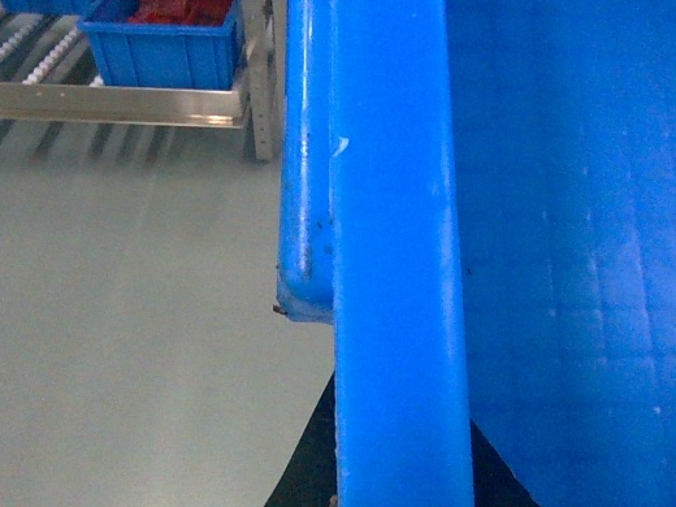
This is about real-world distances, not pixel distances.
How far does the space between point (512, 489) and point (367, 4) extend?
66 millimetres

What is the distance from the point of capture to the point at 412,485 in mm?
62

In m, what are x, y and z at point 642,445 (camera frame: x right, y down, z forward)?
(0.126, 0.080, 0.214)

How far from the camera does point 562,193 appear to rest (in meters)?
0.23

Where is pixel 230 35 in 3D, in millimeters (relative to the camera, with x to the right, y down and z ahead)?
(-259, -528, 1276)

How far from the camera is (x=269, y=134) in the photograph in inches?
59.65

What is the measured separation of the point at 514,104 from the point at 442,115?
193 millimetres

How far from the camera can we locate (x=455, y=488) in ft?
0.21

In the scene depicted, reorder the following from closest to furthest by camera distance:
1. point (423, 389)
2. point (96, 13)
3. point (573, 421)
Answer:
point (423, 389) → point (573, 421) → point (96, 13)

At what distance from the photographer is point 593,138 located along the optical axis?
24.1 cm

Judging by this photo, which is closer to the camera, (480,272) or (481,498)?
(481,498)

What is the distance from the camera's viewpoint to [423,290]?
0.211 ft

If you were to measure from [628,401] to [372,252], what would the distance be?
0.20 meters

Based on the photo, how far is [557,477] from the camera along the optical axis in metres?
0.21

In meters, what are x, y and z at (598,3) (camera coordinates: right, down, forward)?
(0.128, -0.123, 0.258)

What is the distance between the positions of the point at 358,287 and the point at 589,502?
19.7 cm

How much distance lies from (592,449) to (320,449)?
0.613 feet

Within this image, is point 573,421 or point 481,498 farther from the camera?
point 573,421

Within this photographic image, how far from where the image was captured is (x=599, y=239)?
23.1 centimetres

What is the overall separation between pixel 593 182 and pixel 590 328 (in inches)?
2.60

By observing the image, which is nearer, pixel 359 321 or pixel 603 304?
pixel 359 321

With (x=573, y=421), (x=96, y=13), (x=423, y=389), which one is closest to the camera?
(x=423, y=389)

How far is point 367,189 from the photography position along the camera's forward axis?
0.07m
